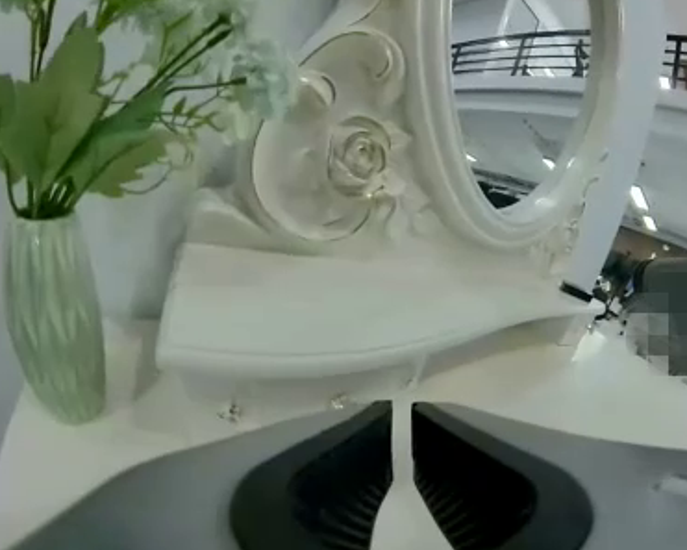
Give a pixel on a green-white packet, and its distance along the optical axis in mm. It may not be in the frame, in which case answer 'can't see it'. can't see it
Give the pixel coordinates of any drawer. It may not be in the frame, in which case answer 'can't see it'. (x=284, y=387)
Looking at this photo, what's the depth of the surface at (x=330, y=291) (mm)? 211mm.
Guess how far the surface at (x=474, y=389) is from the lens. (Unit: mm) 281mm.
